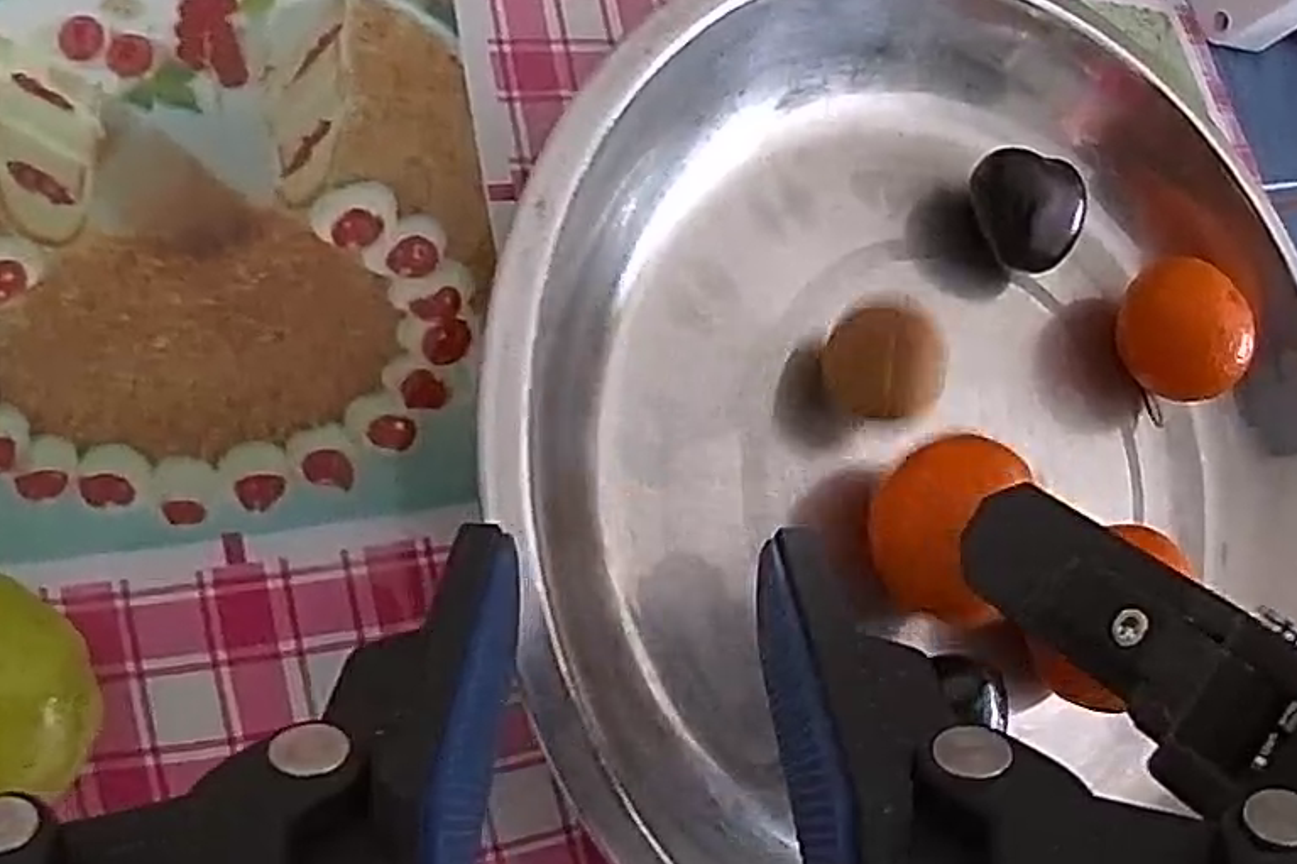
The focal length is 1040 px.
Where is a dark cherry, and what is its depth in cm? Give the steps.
Location: (1027, 200)
Opposite edges: (1028, 151), (1028, 273)
Size in the image = 273 - 151 = 122 px
Actual size ~ 2.8 cm
Distance = focal length * actual size / size in the image = 1040 * 2.8 / 122 = 23.9 cm
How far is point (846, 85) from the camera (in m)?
0.232
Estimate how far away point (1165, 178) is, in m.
0.251
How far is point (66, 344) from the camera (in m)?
0.159
